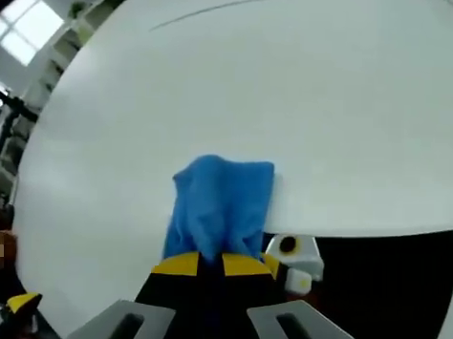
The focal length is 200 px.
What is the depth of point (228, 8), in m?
0.273
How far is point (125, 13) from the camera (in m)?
0.560
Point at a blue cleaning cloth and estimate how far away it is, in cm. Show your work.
Position in the image: (222, 201)
Edges: (175, 205), (265, 216)
Size in pixels = √((265 - 175)² + (216 - 205)²) = 91 px
True size ≈ 5.6 cm
Distance = focal length · true size / size in pixels = 200 · 5.6 / 91 = 12.3 cm
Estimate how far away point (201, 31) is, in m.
0.267
